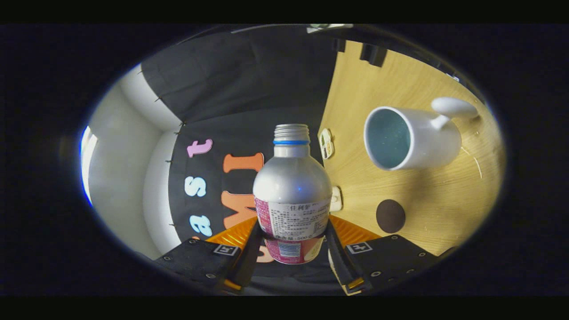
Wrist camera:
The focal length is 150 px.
Query: From this photo, how wide is the bottle at [292, 191]? Roughly is fine.
Result: It measures about 0.06 m.
Query: Estimate how far from the lens the bottle at [292, 191] is. Roughly is fine.
Result: It's roughly 0.09 m from the lens.
